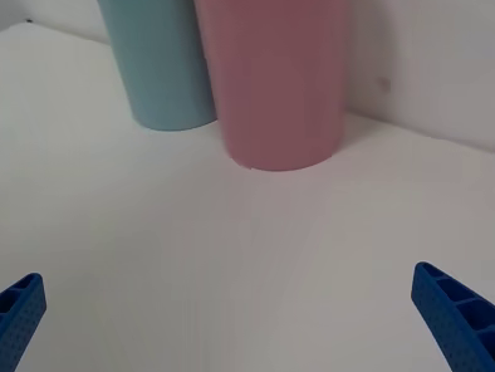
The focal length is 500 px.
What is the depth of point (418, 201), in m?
0.481
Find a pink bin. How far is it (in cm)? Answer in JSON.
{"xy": [274, 29], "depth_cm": 45.3}
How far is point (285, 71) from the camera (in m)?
0.480
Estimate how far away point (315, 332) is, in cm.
37.9
